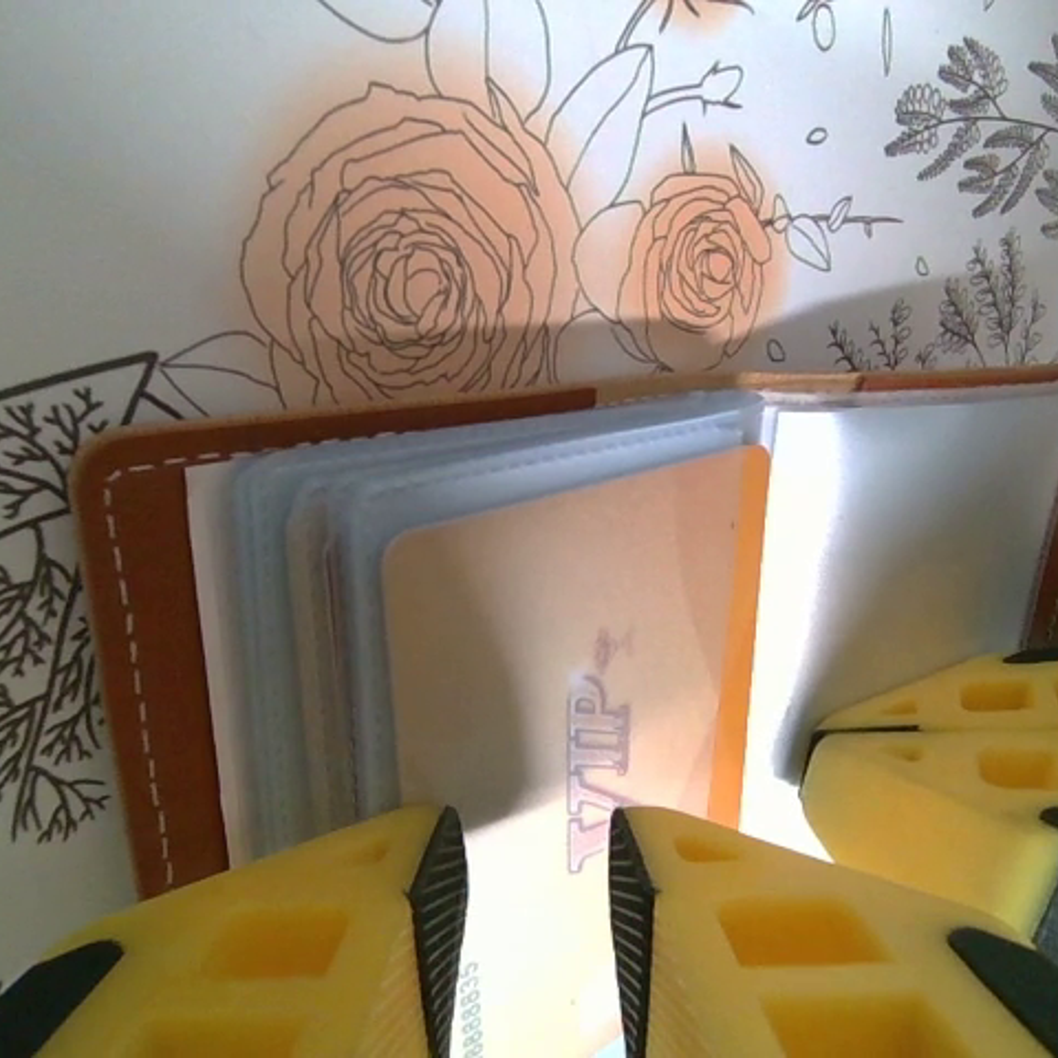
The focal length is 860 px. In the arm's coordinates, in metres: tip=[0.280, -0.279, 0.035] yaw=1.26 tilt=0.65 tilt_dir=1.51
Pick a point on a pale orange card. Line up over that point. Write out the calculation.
Pale orange card: at (569, 633)
Spot straight below the gripper: (504, 820)
Offset right in the image ≈ 0.009 m
Offset up in the image ≈ 0.022 m
Image right, in the arm's axes = (cos(yaw), sin(yaw)) = (cos(1.26), sin(1.26)) = (0.306, 0.952)
Image up, in the arm's axes = (-sin(yaw), cos(yaw)) = (-0.952, 0.306)
Move = offset right × image right + offset up × image up = 0.009 × (0.306, 0.952) + 0.022 × (-0.952, 0.306) = (-0.018, 0.015) m
Target = tip + move = (0.280, -0.279) + (-0.018, 0.015) = (0.262, -0.264) m
Distance to move = √((-0.018)² + 0.015²) = 0.023 m
Lined up before the move (within 0.02 m)? 0.023 ≥ 0.02, so no
